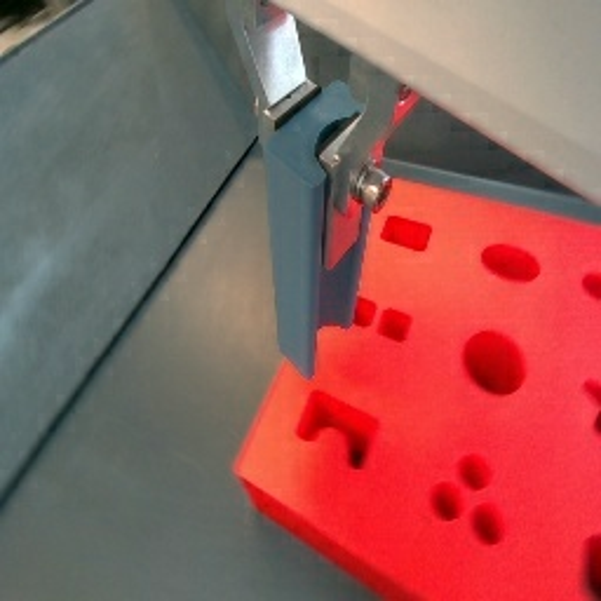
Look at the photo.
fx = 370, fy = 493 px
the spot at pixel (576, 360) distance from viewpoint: 22 cm
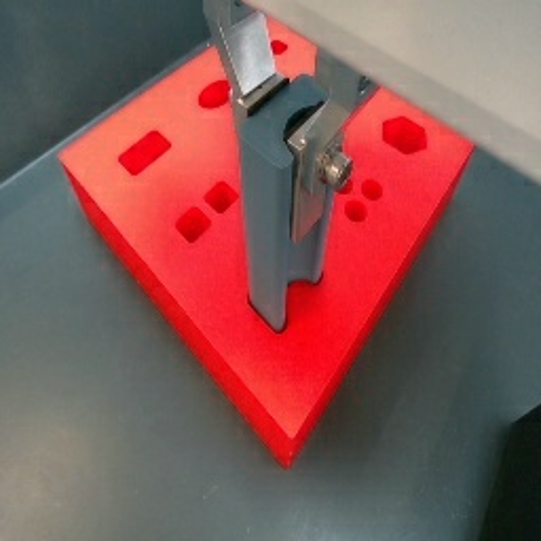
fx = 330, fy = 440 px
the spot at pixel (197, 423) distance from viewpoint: 20 cm
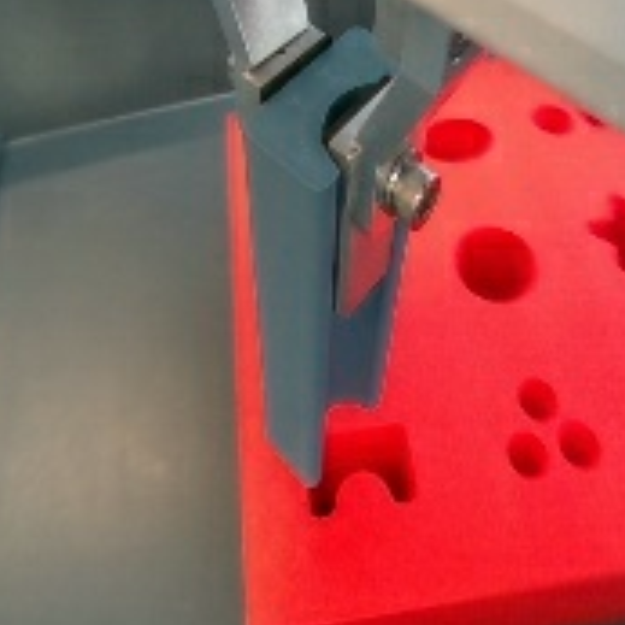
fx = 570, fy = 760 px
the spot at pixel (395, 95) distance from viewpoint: 11 cm
